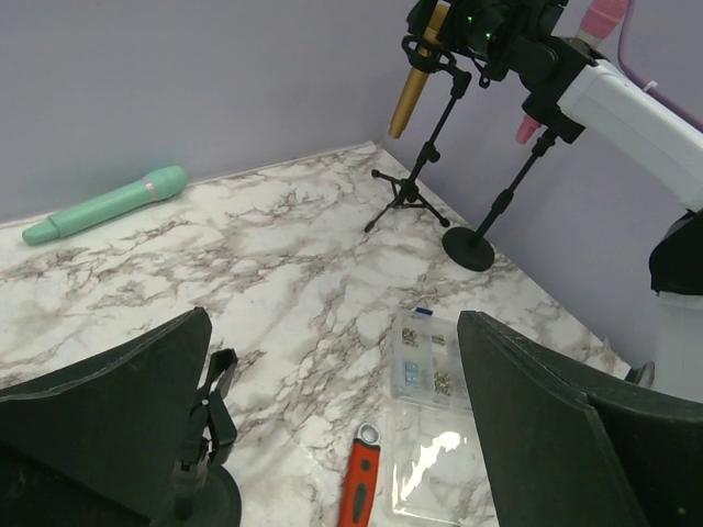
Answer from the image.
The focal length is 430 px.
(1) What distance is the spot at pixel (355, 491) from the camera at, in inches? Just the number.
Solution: 18.4
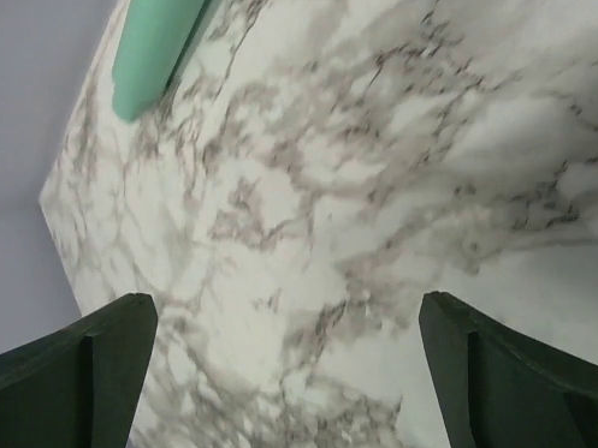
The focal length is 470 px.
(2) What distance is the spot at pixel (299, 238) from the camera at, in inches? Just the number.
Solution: 9.8
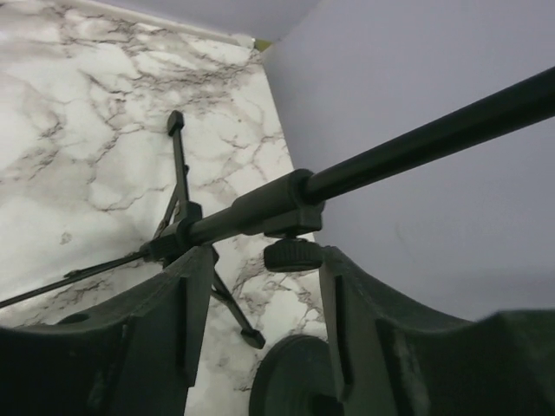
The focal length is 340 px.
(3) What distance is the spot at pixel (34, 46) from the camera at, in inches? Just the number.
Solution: 8.7
